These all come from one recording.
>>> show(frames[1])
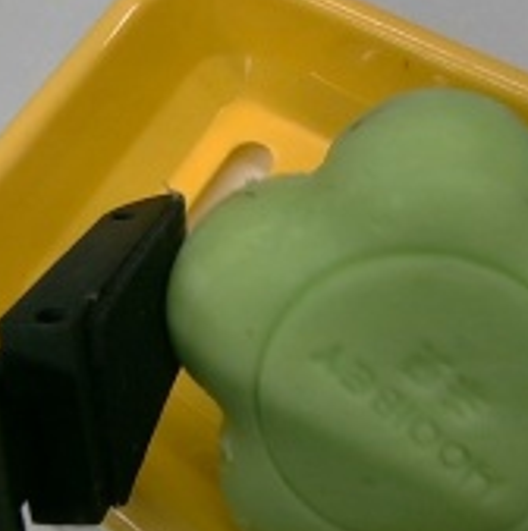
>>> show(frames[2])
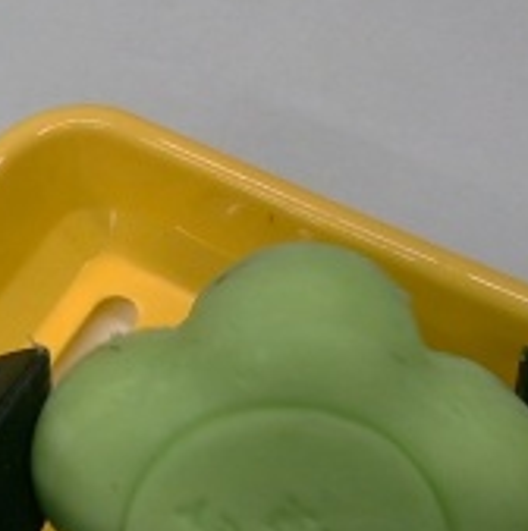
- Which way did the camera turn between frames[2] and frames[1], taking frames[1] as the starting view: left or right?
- Right
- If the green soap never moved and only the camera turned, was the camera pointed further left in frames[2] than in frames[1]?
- No
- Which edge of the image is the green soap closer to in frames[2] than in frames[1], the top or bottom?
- Bottom
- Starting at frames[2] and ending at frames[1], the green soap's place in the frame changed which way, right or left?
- Right
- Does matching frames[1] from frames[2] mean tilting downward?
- Yes
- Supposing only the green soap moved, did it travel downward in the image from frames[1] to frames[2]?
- Yes
